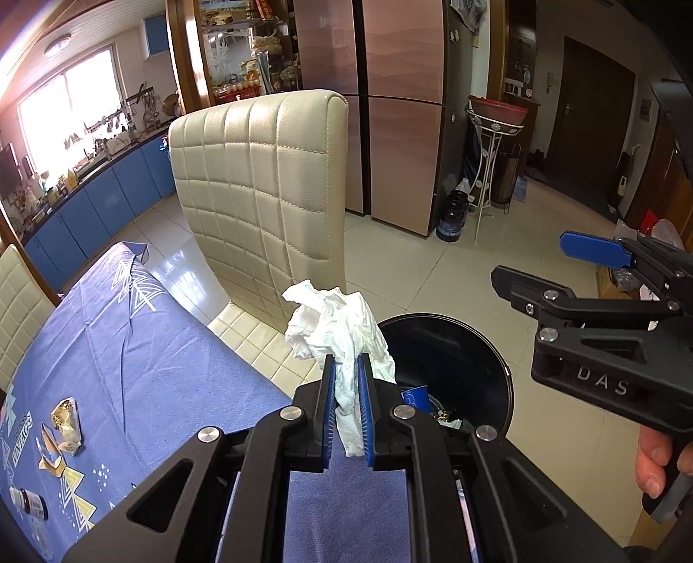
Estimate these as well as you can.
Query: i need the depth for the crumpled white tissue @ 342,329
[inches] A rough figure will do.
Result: 5 in.
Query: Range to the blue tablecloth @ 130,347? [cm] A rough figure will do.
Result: 26 cm.
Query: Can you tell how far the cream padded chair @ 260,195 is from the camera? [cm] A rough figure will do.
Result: 32 cm.
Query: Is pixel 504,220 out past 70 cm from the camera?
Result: Yes.
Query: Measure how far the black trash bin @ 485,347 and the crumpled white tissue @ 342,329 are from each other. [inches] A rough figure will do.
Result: 10 in.
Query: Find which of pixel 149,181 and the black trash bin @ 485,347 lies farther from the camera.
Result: Pixel 149,181.
